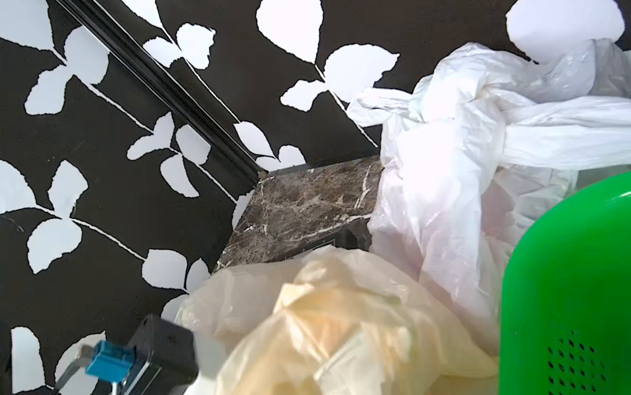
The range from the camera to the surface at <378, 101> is 38.3 cm.
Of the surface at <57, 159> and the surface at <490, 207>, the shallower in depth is the surface at <490, 207>.
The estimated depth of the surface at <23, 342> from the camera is 46.9 cm.
